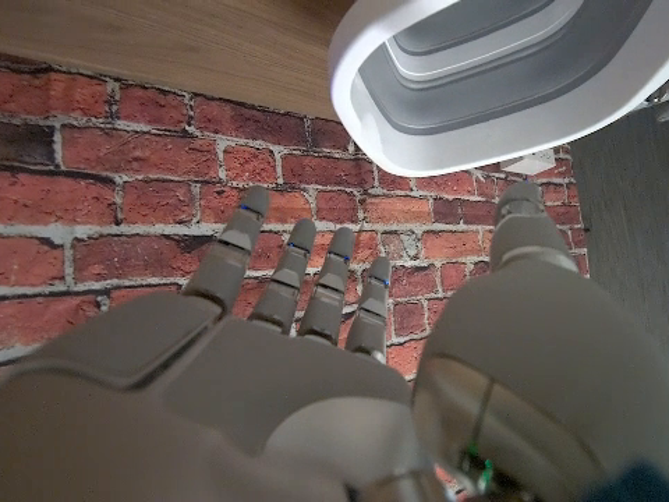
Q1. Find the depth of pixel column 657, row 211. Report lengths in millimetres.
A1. 1347 mm

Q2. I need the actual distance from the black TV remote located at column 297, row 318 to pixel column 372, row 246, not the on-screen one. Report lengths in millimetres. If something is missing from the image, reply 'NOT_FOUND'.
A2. NOT_FOUND

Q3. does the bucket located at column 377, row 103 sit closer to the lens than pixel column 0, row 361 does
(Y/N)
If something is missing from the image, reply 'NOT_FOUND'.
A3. Y

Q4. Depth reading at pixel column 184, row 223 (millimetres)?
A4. 493 mm

